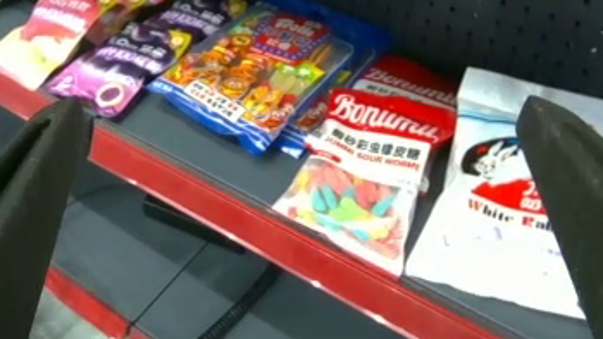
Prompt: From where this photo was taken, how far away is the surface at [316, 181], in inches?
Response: 21.4 inches.

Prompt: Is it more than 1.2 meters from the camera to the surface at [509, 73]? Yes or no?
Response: No.

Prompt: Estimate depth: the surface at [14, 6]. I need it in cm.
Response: 77.6 centimeters.

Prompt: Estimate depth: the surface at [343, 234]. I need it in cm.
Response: 51.3 centimeters.

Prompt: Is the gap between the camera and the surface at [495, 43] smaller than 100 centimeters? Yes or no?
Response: Yes.

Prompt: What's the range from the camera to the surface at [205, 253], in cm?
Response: 100.2 centimeters.

